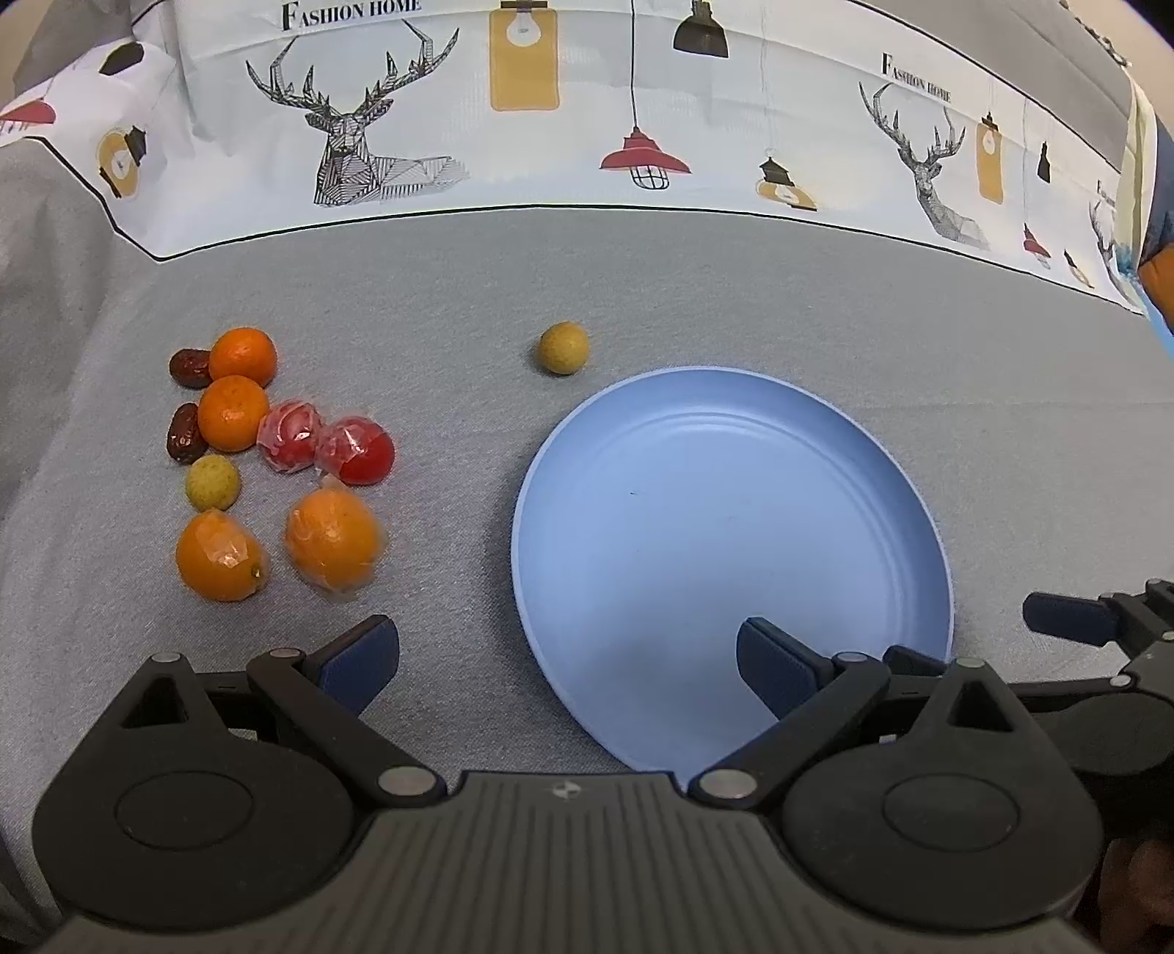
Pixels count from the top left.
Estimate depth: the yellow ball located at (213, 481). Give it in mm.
210 mm
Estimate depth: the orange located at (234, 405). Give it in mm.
219 mm
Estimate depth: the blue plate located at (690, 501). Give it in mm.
243 mm
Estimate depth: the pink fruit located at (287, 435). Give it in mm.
219 mm
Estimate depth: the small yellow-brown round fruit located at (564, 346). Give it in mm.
275 mm
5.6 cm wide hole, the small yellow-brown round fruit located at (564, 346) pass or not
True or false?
true
